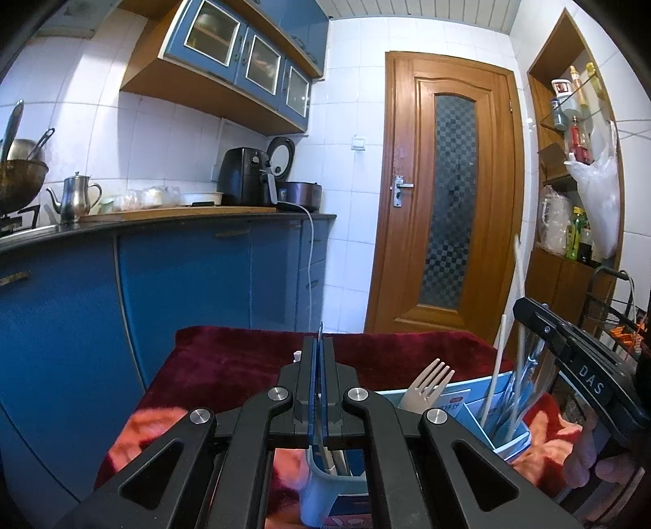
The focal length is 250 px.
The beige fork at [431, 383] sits 13 cm from the camera.
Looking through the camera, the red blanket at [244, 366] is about 33 cm away.
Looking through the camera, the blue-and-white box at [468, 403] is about 16 cm away.
